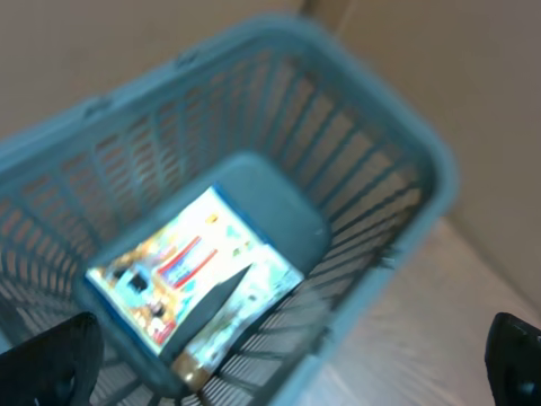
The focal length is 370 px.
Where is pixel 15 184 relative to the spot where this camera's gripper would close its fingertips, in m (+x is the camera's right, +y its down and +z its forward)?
(-0.219, -0.050, 0.222)

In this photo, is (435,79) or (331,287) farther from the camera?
(435,79)

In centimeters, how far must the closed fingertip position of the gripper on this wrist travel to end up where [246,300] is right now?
42.0

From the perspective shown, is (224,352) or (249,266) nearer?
(224,352)

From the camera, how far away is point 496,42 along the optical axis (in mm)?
499

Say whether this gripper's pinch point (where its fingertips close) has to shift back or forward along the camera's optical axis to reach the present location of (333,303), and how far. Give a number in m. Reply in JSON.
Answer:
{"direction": "forward", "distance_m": 0.242}

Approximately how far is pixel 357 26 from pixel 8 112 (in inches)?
23.88

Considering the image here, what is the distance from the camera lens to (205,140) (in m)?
0.519

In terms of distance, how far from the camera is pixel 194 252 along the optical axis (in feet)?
1.721

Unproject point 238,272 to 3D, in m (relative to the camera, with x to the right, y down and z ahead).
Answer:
(-0.045, 0.098, 0.523)

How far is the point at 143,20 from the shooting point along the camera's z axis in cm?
65.1

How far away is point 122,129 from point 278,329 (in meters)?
0.275

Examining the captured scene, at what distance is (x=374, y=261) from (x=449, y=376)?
0.393m

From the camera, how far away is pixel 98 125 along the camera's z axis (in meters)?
0.339

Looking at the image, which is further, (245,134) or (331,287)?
(245,134)

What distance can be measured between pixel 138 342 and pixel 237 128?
328 millimetres

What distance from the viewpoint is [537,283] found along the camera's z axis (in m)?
0.655

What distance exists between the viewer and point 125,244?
0.533 m

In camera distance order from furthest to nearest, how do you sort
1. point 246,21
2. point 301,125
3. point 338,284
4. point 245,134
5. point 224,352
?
point 245,134, point 301,125, point 224,352, point 246,21, point 338,284

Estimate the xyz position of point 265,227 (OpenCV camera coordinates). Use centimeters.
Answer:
(-0.7, 4.0, 60.1)

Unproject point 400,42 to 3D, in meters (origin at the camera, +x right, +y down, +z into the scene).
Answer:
(0.222, -0.274, 0.612)

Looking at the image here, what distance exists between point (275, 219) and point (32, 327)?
0.381m

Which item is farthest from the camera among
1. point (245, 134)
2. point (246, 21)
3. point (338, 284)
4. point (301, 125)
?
point (245, 134)

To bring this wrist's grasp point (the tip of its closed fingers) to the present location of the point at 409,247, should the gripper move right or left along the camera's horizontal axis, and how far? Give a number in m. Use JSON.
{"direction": "right", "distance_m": 0.131}

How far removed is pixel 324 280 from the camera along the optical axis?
448 millimetres

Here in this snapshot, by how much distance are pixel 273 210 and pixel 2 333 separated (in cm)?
41.5

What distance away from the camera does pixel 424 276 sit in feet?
2.173
